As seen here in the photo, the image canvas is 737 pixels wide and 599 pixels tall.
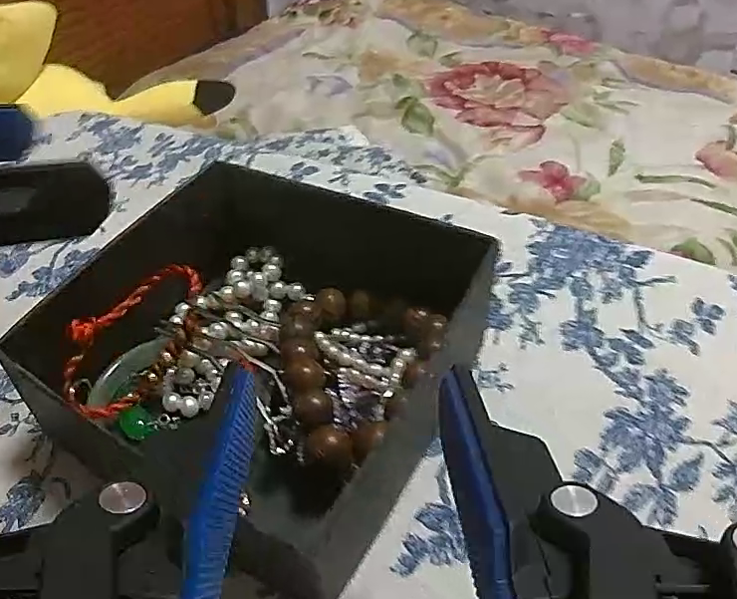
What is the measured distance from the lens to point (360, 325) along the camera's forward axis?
249 millimetres

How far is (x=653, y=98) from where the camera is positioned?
1043 millimetres

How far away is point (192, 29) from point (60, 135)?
3.112ft

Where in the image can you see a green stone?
(133, 420)

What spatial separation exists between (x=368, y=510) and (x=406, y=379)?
0.188 feet

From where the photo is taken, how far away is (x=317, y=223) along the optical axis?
0.246 m

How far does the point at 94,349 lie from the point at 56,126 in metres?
0.279

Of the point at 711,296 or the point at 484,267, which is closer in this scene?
the point at 484,267

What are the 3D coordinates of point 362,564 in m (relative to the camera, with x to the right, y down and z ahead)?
(-0.002, 0.086, 0.186)

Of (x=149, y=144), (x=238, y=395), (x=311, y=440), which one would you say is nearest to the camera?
(x=238, y=395)

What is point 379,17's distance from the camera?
1.251m

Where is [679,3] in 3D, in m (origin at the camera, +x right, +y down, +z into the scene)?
(1.016, -0.918, 1.621)

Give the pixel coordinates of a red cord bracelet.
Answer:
(127, 301)

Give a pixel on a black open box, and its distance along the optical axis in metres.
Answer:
(460, 315), 0.188 metres

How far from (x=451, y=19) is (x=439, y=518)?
4.282ft

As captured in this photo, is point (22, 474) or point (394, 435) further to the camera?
point (22, 474)

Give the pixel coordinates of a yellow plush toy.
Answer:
(31, 77)

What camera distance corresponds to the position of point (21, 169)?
0.119 metres

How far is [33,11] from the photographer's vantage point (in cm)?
57.1

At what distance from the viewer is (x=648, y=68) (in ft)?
3.728

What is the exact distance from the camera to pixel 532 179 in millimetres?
835
